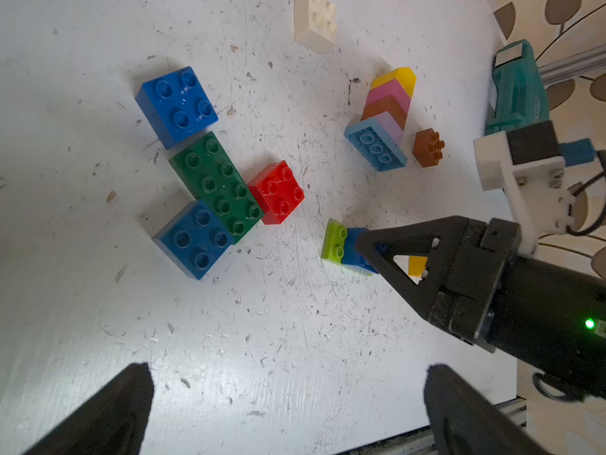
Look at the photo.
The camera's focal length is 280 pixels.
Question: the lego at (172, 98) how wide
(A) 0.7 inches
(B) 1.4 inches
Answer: B

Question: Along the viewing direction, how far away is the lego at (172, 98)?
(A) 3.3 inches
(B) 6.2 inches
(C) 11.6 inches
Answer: B

